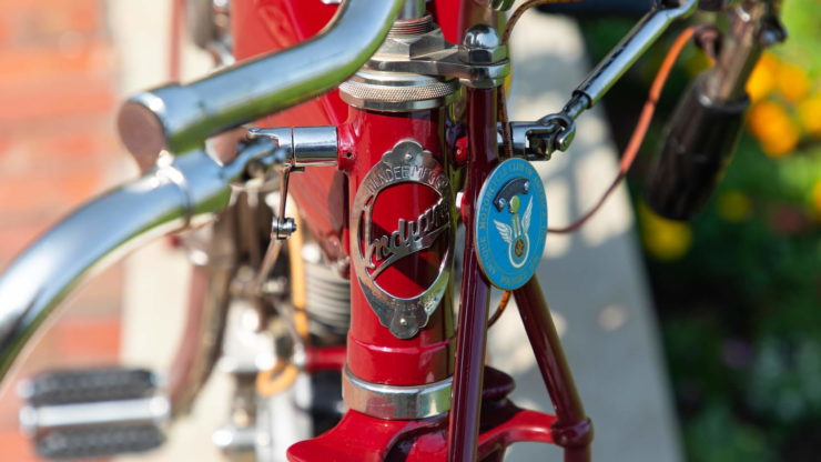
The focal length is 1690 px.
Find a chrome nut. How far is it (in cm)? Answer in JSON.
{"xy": [412, 46], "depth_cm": 71.0}
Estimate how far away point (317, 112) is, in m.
0.811
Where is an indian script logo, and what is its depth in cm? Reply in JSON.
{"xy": [402, 235], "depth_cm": 73.3}
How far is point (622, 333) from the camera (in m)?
1.285
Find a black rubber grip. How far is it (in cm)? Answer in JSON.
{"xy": [695, 153], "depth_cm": 104.5}
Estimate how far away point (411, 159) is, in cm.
72.4
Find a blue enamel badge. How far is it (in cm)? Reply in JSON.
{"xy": [510, 223], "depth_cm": 72.3}
